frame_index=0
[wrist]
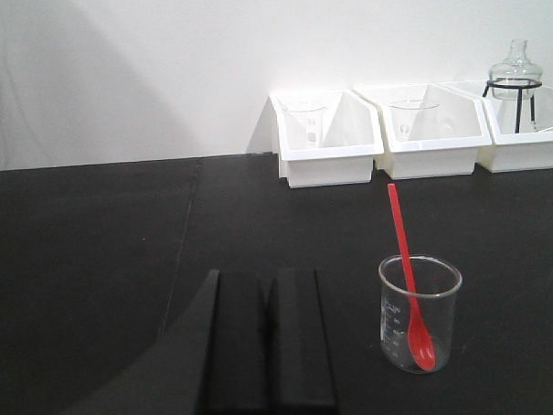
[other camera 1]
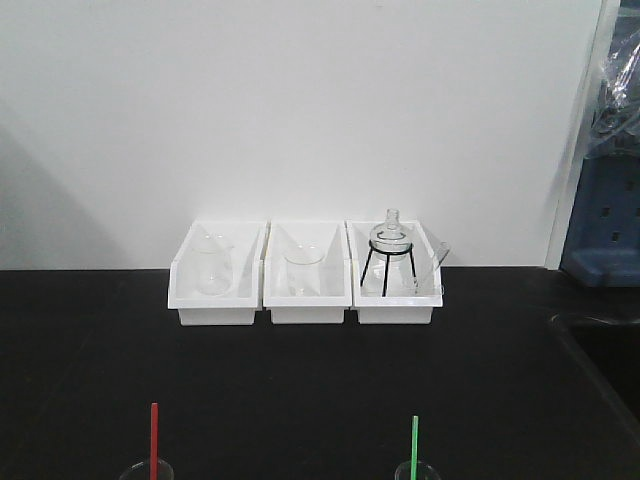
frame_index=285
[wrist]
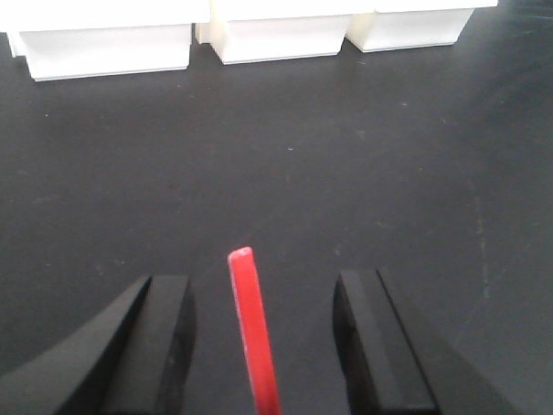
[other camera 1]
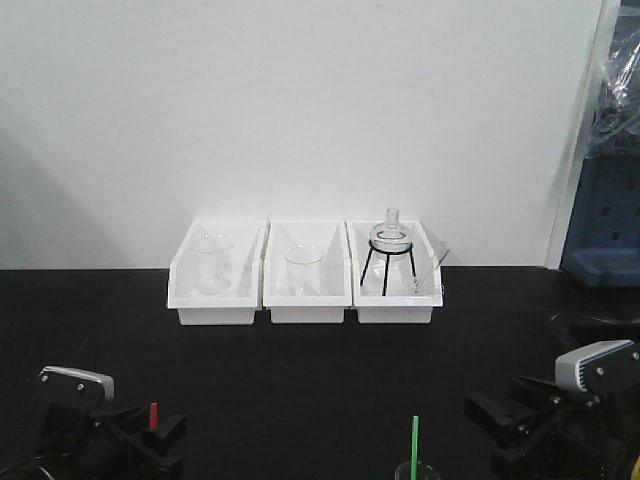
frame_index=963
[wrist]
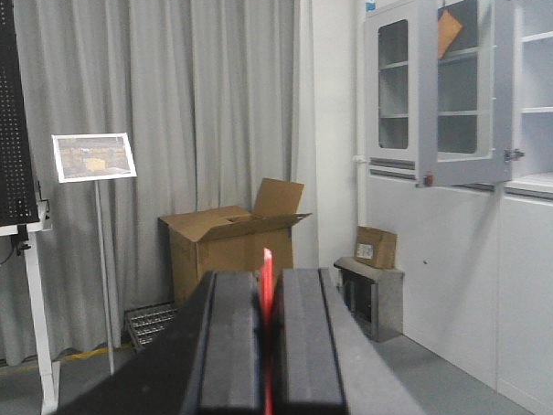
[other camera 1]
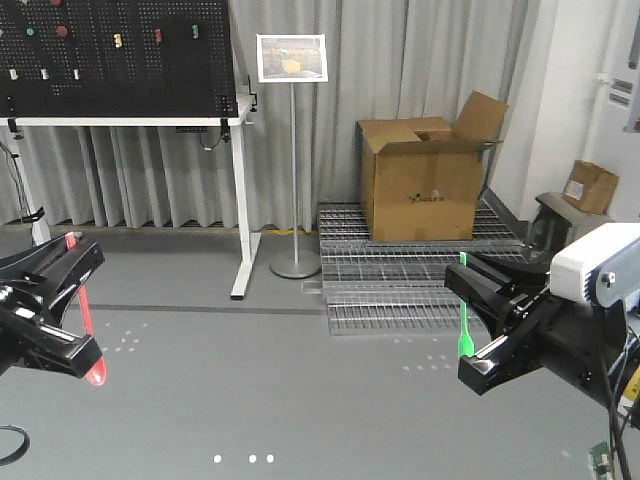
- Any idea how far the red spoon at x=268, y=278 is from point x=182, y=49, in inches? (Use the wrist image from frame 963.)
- Looks like 99.5 inches.
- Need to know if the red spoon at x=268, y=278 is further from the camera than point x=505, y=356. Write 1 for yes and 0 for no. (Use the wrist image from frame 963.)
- 0
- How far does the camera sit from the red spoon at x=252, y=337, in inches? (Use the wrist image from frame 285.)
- Estimated at 4.2 inches.
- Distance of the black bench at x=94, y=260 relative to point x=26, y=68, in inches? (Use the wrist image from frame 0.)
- approx 18.3 inches
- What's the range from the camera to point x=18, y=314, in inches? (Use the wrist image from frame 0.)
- That's 16.9 inches.
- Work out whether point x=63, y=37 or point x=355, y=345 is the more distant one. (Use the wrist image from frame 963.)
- The farther one is point x=63, y=37.
